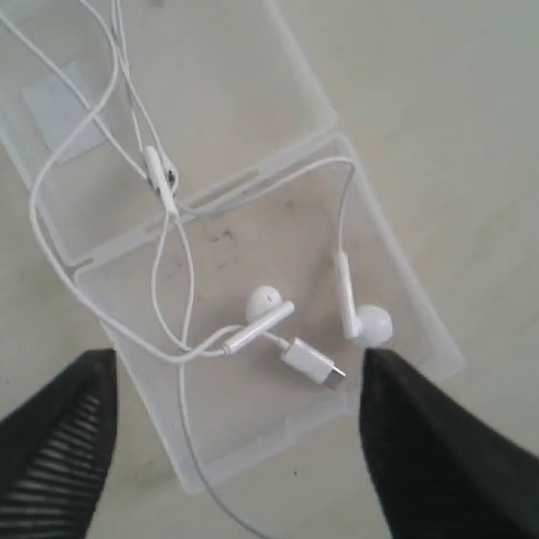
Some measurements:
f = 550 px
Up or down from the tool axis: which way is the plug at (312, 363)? Move the gripper down.
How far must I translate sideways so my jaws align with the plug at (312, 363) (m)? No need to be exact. 0.03 m to the right, approximately.
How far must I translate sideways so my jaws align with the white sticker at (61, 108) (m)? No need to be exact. 0.07 m to the left, approximately.
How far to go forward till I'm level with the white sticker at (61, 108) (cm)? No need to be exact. Approximately 12 cm.
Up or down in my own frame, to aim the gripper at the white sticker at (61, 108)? Go up.
